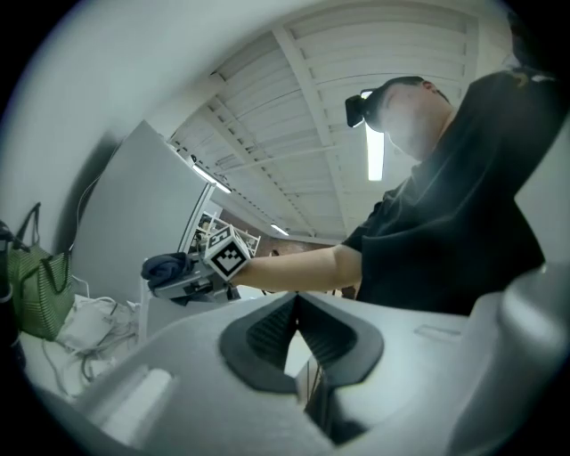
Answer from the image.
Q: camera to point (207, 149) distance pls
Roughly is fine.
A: Point (207, 149) sits about 248 centimeters away.
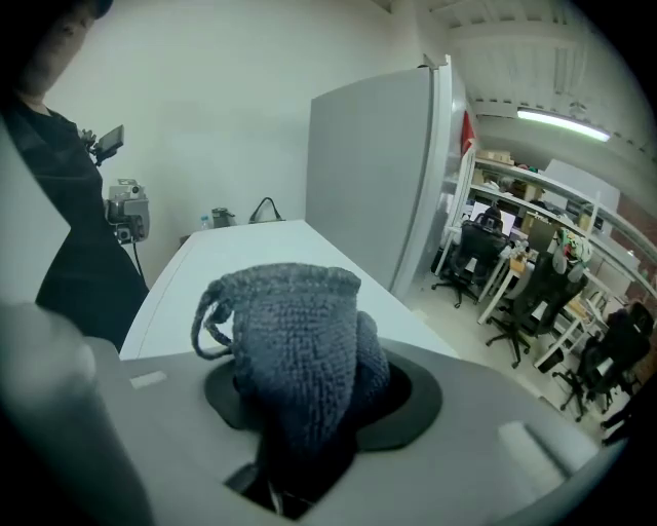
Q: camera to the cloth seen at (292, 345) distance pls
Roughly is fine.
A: The cloth seen at (292, 345) sits about 6 centimeters away.
